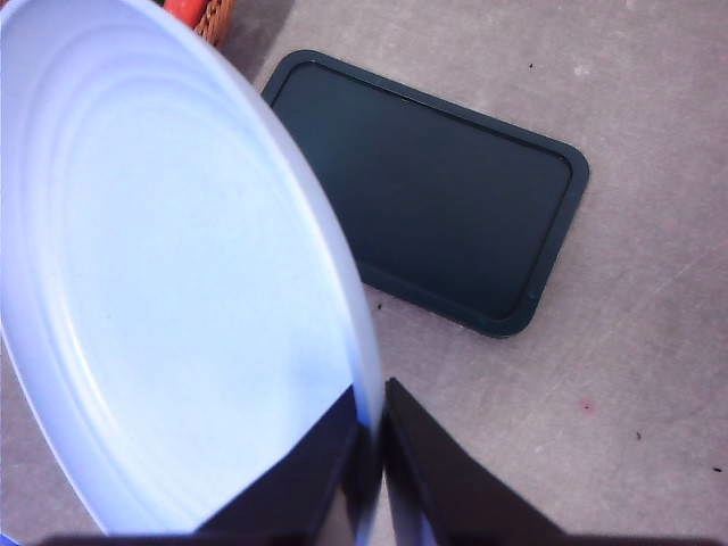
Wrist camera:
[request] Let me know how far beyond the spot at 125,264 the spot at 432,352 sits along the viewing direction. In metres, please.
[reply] 0.199 metres
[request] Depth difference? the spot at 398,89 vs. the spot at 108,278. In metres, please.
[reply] 0.243 metres
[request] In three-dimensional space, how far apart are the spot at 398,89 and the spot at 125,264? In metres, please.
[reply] 0.309 metres
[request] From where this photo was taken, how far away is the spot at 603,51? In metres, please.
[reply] 0.428 metres
